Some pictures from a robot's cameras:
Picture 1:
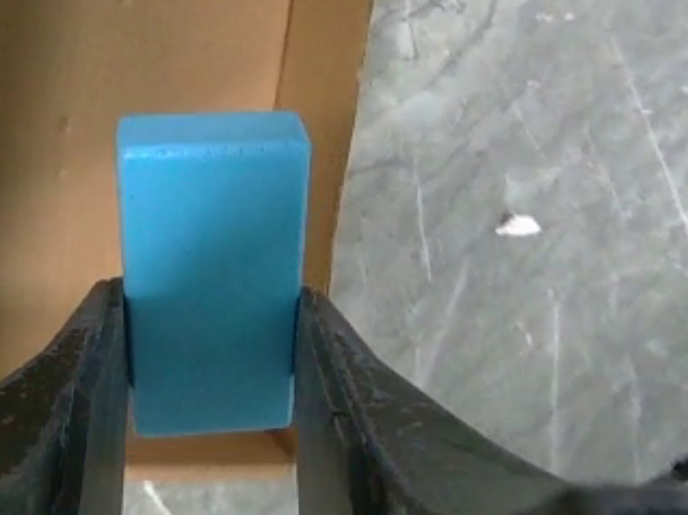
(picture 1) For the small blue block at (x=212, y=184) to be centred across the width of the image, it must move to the right.
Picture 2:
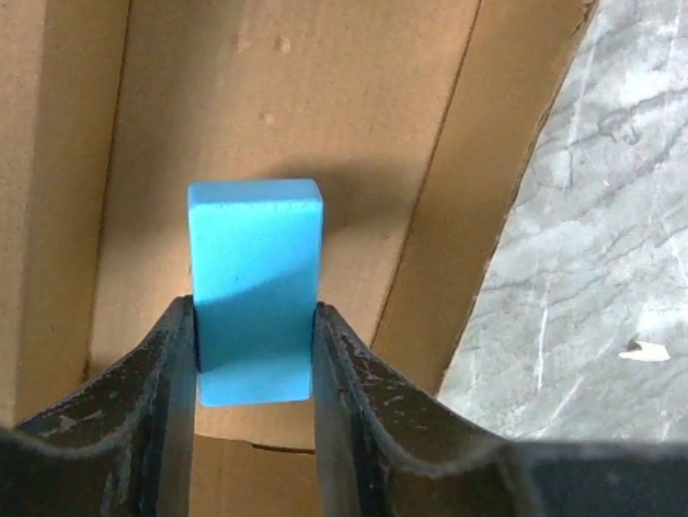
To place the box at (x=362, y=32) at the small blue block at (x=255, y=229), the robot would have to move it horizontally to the left in the image.
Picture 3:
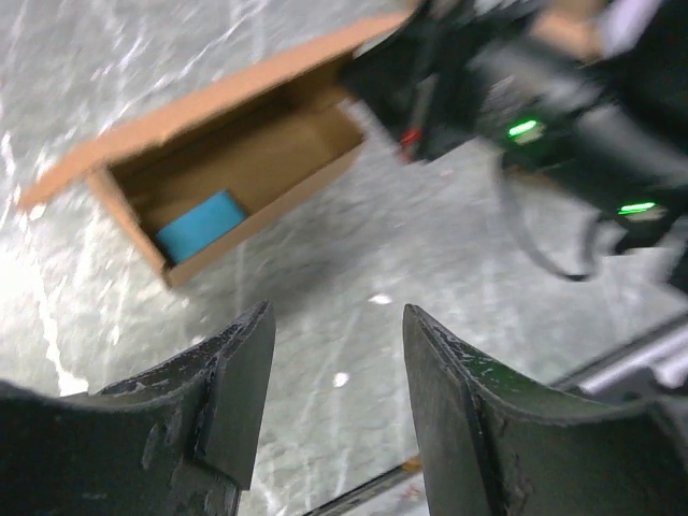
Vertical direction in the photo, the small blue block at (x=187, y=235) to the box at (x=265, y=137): up.
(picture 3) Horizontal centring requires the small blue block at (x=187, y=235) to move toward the right.
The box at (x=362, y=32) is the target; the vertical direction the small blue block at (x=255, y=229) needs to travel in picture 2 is up.
